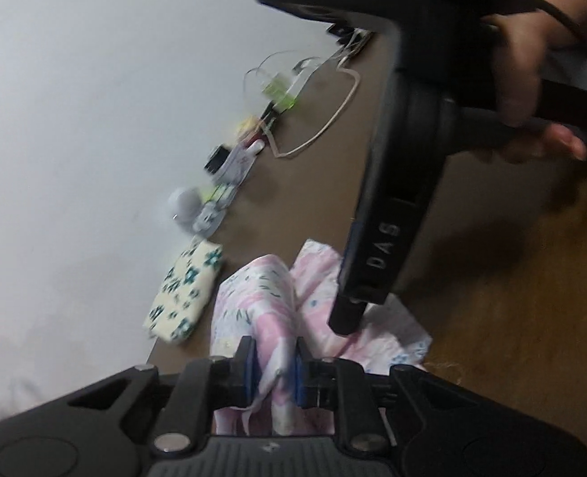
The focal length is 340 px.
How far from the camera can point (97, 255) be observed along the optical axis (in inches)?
25.78

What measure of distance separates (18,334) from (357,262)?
73.9 cm

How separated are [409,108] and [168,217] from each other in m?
0.750

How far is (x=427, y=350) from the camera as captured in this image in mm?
161

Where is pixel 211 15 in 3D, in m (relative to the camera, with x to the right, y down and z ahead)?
(-0.269, -0.792, 0.967)

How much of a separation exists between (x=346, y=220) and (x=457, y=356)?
0.180m

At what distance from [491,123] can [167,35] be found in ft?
3.475

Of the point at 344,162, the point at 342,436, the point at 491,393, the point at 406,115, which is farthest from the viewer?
the point at 344,162

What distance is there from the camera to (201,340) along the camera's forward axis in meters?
0.438

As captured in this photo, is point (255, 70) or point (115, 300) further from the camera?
point (255, 70)

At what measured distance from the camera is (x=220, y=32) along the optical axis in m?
0.972

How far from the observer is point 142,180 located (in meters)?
0.747

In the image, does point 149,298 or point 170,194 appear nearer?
point 149,298

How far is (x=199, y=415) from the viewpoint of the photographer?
0.066 m

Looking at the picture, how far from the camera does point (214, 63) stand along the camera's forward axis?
36.62 inches

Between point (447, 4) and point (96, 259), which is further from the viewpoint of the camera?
point (96, 259)

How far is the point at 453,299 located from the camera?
16.7 centimetres

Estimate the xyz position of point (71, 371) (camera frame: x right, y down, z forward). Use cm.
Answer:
(-47.1, 27.5, 56.1)

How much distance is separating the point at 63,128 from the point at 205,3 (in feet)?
2.304

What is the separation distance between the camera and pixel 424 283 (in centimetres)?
19.2

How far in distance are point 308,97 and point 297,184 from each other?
394 mm

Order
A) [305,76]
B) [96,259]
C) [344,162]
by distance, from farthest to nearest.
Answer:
1. [305,76]
2. [96,259]
3. [344,162]

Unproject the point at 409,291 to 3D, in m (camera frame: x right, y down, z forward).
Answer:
(0.072, 0.032, 0.197)
